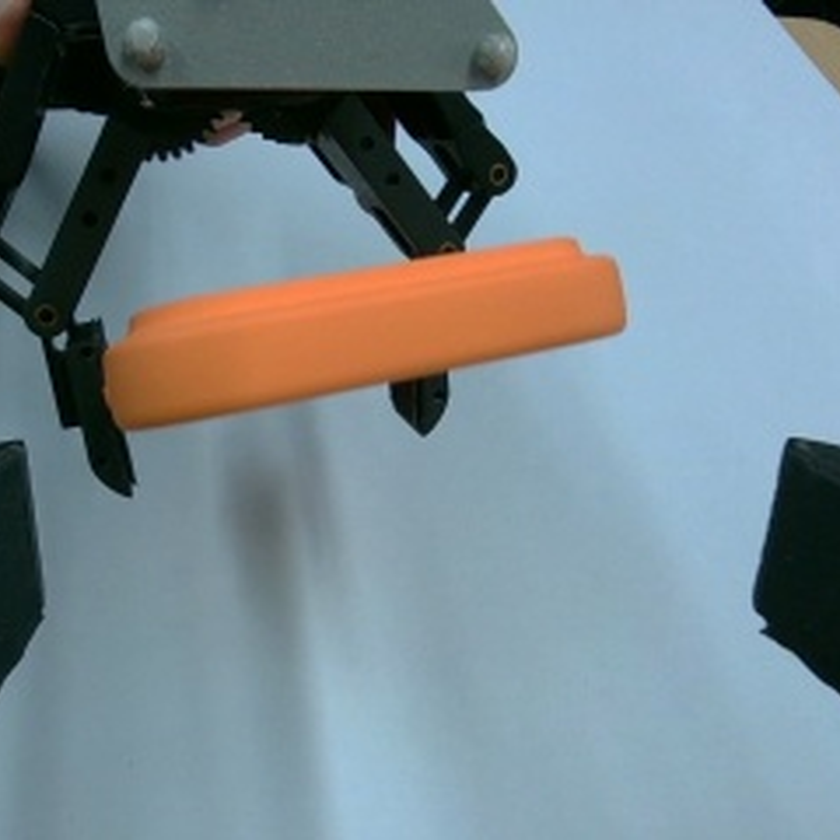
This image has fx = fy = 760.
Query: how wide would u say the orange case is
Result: 1.5 cm
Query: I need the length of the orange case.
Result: 7.2 cm
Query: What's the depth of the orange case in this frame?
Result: 9.5 cm
